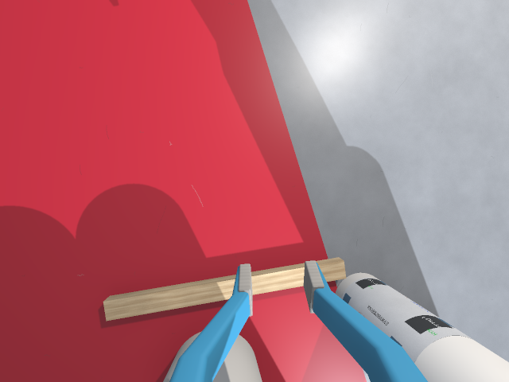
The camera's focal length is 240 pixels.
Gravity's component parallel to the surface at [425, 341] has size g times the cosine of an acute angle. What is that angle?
0°
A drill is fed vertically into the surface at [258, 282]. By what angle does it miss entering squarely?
0°
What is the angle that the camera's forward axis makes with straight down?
5°
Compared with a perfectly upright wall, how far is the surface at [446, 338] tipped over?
1°
